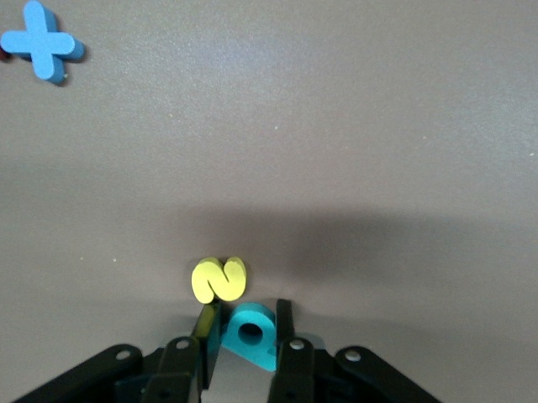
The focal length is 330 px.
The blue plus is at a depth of 13 centimetres.
